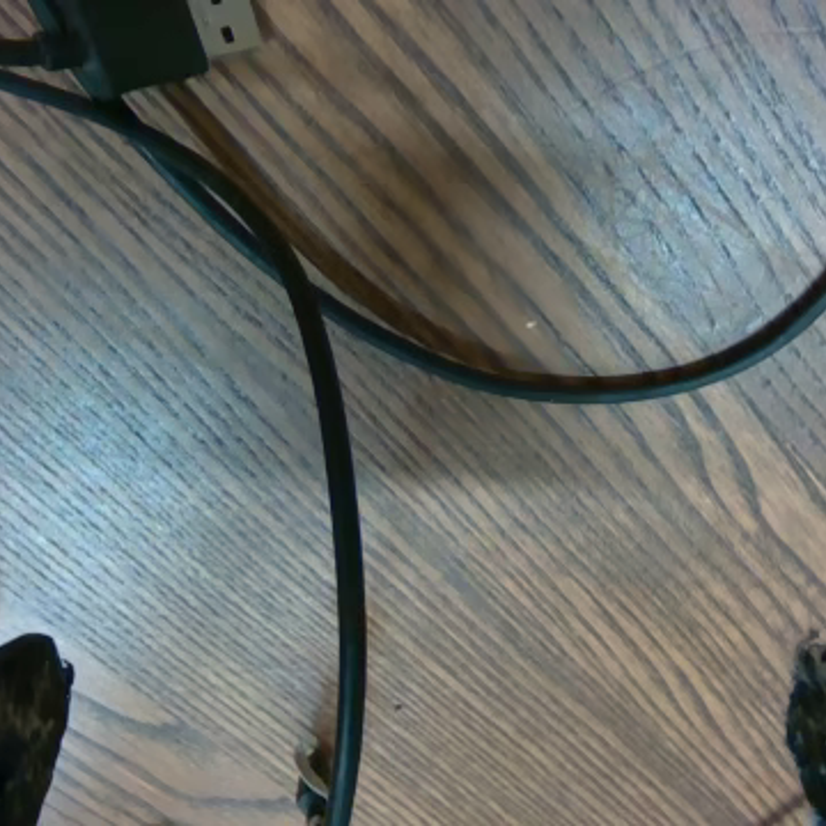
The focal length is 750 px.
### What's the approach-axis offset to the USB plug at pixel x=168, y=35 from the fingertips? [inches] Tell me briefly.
The USB plug at pixel x=168, y=35 is 2.4in ahead.

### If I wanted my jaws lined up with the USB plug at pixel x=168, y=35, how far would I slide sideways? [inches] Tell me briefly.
My estimate is 1.6in left.

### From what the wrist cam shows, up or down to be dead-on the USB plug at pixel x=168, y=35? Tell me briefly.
Direction: up.

